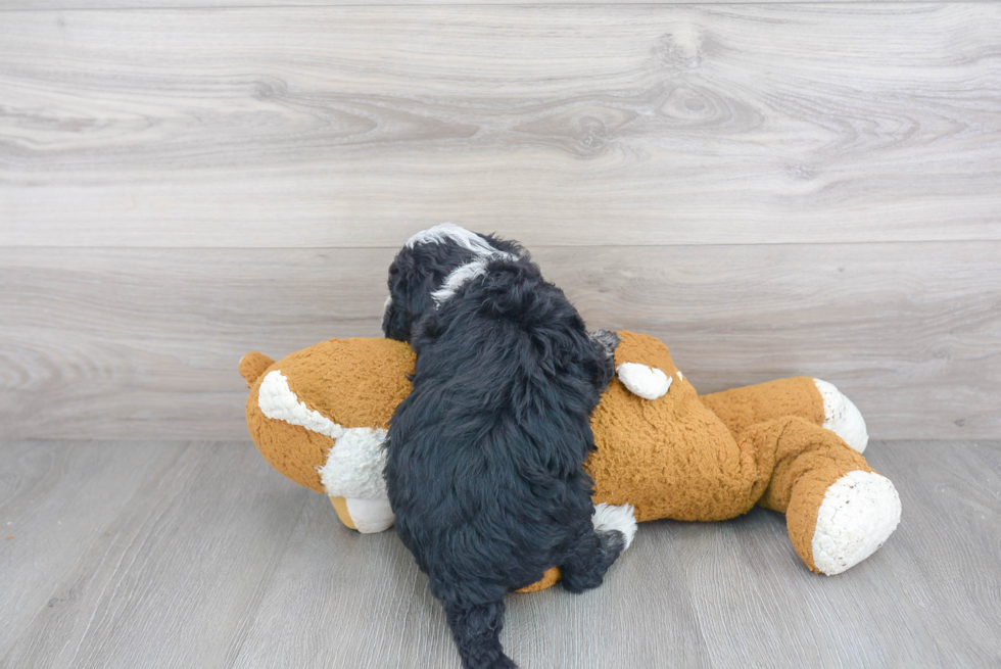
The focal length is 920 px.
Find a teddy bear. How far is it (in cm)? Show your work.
Position in the image: (628, 454)
Opposite edges: (250, 402), (894, 489)
Apparent size = √((894 − 250)² + (489 − 402)²) = 650 px
Actual size ≈ 56.0 cm
Depth = focal length × actual size ÷ apparent size = 920 × 56.0 ÷ 650 = 79.3 cm
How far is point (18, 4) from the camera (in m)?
0.895
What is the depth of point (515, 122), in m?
0.894
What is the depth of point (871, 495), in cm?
74.8
